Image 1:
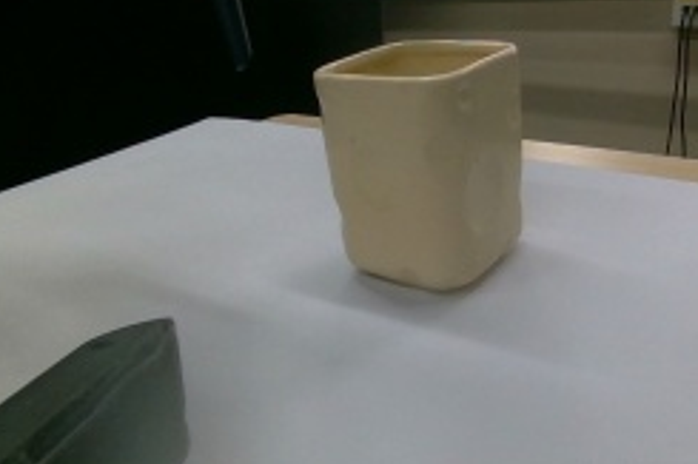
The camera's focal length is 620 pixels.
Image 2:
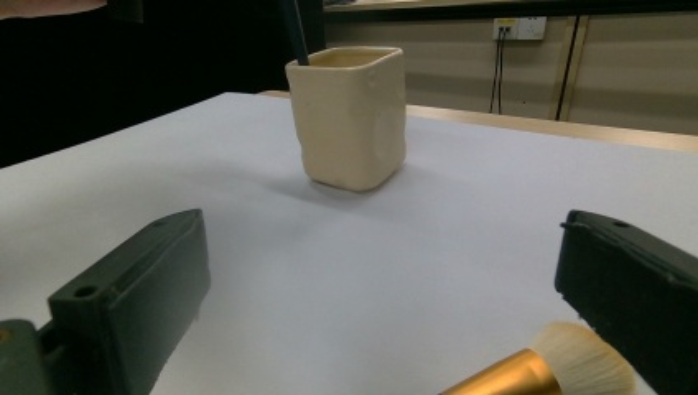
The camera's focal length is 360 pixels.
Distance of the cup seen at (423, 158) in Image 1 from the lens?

0.274 m

